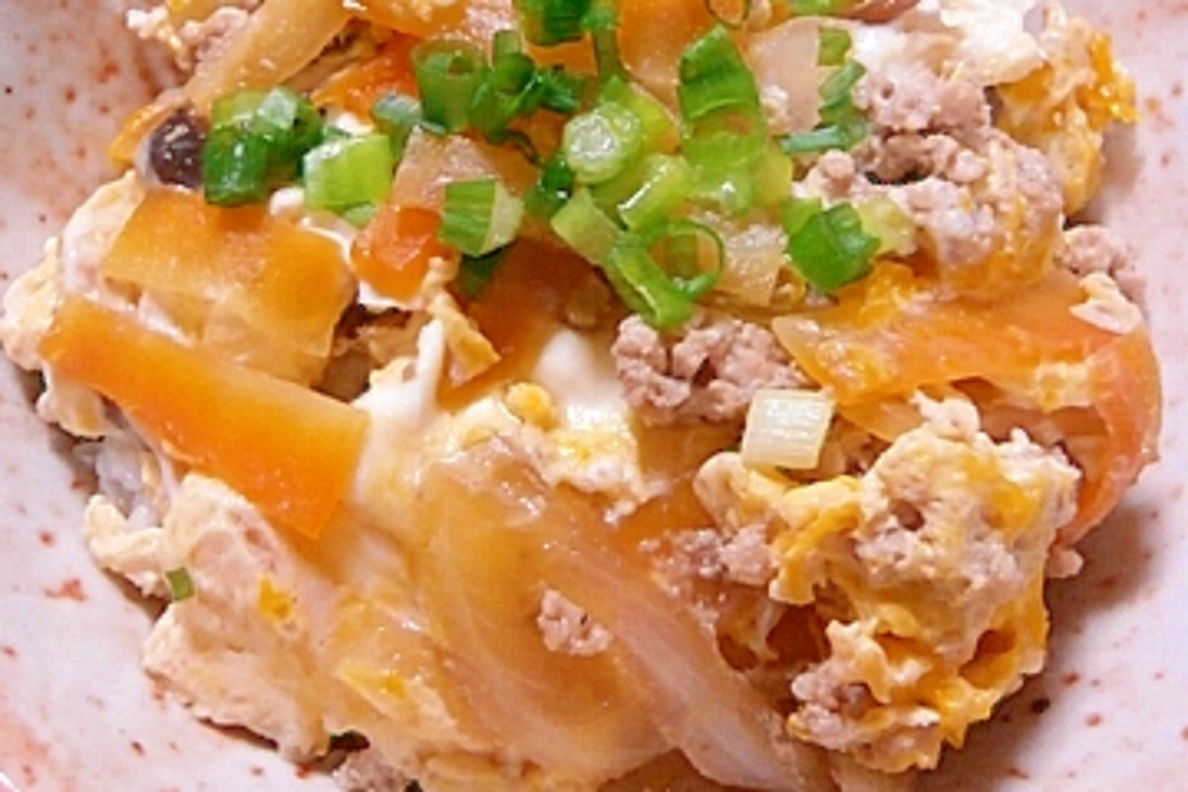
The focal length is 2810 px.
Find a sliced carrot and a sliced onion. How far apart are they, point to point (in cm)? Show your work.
Sliced carrot: at (1001, 361), depth ≈ 31.4 cm
Sliced onion: at (694, 681), depth ≈ 30.9 cm
Difference across the image ≈ 4.9 cm
Depth difference = 31.4 − 30.9 = 0.5 cm
Distance = √(difference across the image² + depth difference²) = √(4.9² + 0.5²) = 4.9 cm
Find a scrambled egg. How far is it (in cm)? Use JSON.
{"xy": [602, 308], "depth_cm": 32.6}
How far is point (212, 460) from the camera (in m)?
0.319
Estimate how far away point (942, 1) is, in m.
0.342
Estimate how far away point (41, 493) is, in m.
0.338
